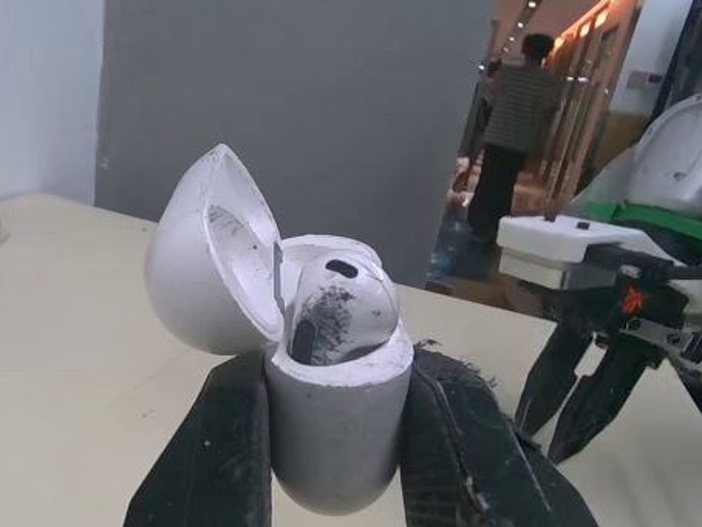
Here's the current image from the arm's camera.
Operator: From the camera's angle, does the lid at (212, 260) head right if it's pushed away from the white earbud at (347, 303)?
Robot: no
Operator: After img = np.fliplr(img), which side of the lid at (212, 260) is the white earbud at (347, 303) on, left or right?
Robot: left
